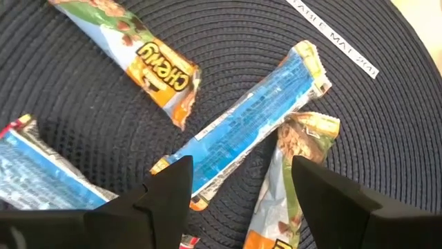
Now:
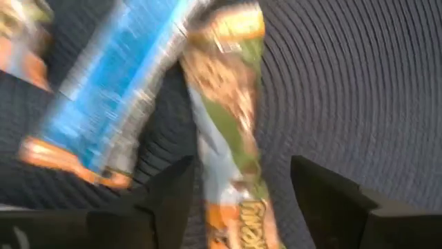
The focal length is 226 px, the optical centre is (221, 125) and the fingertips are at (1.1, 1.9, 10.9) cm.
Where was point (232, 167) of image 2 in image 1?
[283, 212]
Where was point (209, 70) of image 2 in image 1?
[295, 143]
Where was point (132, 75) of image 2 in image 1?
[245, 137]
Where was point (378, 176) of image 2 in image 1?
out of view
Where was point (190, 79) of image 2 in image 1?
[280, 143]
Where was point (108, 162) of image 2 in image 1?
[201, 192]
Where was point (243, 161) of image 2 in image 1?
[294, 212]
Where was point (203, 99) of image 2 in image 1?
[283, 157]
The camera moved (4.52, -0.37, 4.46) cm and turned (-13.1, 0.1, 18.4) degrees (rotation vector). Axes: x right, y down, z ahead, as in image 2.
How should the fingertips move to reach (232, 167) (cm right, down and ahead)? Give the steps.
Same point in image 1: (283, 212)
Lens distortion: small
Without the rotation = (283, 212) rotated by (13.1, -0.1, -18.4) degrees = (295, 135)
Disparity in x = 295 - 232 = 63 px
Pixels from centre = 295 - 221 = 74 px
Depth = (focal length * move right - pixels from centre * move ahead) / disparity = (226 * 4.52 - 74 * 4.46) / 63 = (1021.52 - 330.04) / 63 = 691.48 / 63 = 11.0 cm
Right of the camera = (x - centre x) * depth / focal length = (232 - 221) * 11.0 / 226 = 0.5 cm
Down from the camera = (y - centre y) * depth / focal length = (167 - 125) * 11.0 / 226 = 2.0 cm
From the fingertips = (right, down, depth) - fingertips = (0.5, 2.0, 11.0) - (1.1, 1.9, 10.9) = (-0.6, 0.1, 0.1) cm
Between the fingers? yes
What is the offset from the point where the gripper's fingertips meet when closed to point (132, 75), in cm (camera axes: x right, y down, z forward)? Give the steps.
Same point in image 1: (245, 137)
Lens distortion: small
Without the rotation = (245, 137) rotated by (13.1, -0.1, -18.4) degrees = (239, 77)
Disparity in x = 239 - 132 = 107 px
Pixels from centre = 239 - 221 = 18 px
Depth = (focal length * move right - pixels from centre * move ahead) / disparity = (226 * 4.52 - 18 * 4.46) / 107 = (1021.52 - 80.28) / 107 = 941.24 / 107 = 8.8 cm
Right of the camera = (x - centre x) * depth / focal length = (132 - 221) * 8.8 / 226 = -3.5 cm
Down from the camera = (y - centre y) * depth / focal length = (75 - 125) * 8.8 / 226 = -1.9 cm
From the fingertips = (right, down, depth) - fingertips = (-3.5, -1.9, 8.8) - (1.1, 1.9, 10.9) = (-4.6, -3.8, -2.1) cm
Between the fingers? no
